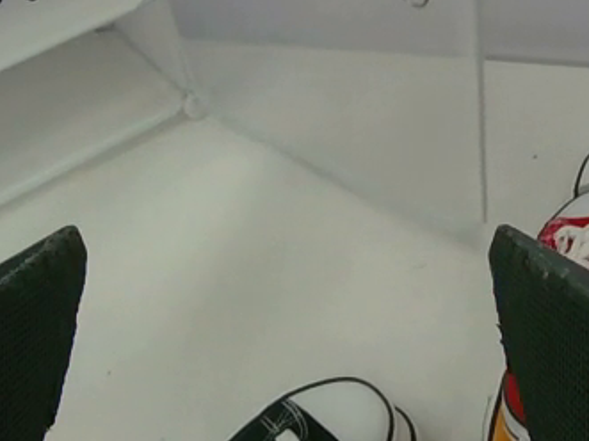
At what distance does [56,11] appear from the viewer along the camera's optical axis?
2.289ft

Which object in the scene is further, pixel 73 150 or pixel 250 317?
pixel 73 150

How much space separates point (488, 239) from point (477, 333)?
0.328ft

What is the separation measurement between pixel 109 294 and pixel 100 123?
0.238 metres

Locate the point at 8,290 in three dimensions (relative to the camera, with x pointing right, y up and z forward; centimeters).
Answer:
(-4.5, -1.1, 11.0)

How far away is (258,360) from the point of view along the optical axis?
1.938 feet

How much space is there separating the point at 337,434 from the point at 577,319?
1.170ft

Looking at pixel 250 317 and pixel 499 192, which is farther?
pixel 499 192

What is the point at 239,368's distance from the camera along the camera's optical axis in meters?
0.587

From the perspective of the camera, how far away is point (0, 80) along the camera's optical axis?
2.805 ft

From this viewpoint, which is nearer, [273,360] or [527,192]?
[273,360]

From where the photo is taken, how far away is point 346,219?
2.231ft

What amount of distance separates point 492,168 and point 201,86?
1.158 ft

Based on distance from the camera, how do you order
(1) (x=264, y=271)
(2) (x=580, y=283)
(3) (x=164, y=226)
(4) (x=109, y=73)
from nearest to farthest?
(2) (x=580, y=283)
(1) (x=264, y=271)
(3) (x=164, y=226)
(4) (x=109, y=73)

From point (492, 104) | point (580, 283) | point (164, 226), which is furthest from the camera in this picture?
point (492, 104)

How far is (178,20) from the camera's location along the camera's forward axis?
814mm

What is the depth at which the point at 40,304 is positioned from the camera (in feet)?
0.405

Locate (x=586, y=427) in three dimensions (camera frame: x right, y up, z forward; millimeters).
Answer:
(42, -30, 103)

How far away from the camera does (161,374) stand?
1.957ft

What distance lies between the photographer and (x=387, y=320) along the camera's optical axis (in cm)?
59.6

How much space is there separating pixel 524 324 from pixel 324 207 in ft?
1.866

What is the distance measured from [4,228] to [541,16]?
64.8 cm

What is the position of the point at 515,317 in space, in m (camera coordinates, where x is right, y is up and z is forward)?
(0.041, -0.018, 0.133)
